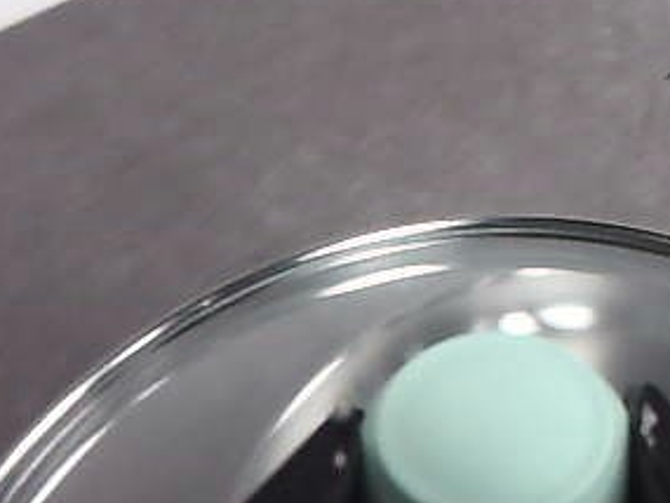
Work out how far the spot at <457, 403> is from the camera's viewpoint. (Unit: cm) 11.6 centimeters
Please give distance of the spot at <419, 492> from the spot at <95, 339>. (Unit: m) 0.358 meters
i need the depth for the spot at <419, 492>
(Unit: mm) 108 millimeters
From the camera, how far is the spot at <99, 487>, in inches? 6.7 inches
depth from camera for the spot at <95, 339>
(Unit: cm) 45.2 centimeters
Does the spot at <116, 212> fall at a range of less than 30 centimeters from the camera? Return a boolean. false
